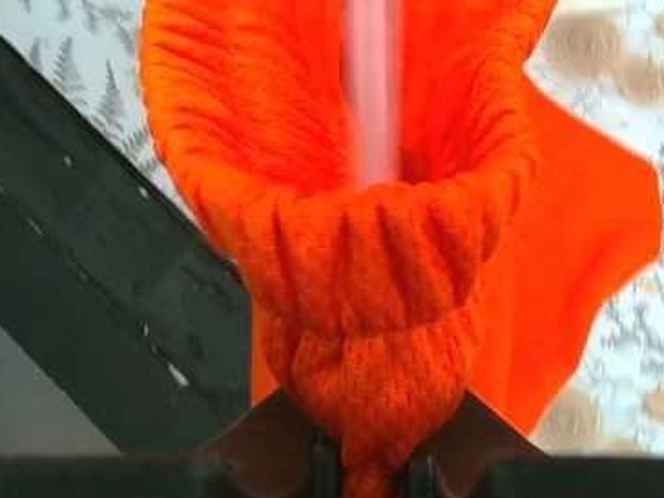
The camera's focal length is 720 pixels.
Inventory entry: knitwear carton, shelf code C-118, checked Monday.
### Depth comparison between the spot at <254, 123> and the spot at <655, 146>: which is farther?
The spot at <655, 146>.

### Please tell me the depth of the spot at <374, 362> as seen from the camera. Give it in cm.
Approximately 8 cm.

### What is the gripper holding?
It is pinching a piece of bright orange ribbed fabric.

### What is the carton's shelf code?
The shelf code is C-118.

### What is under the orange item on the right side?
A white surface with a plant print

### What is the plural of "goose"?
Geese

### Please tell me the depth of the fabric seen at <383, 289> as seen from the camera. Give it in cm.
Approximately 8 cm.

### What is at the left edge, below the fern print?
A dark, scuffed bar or edge

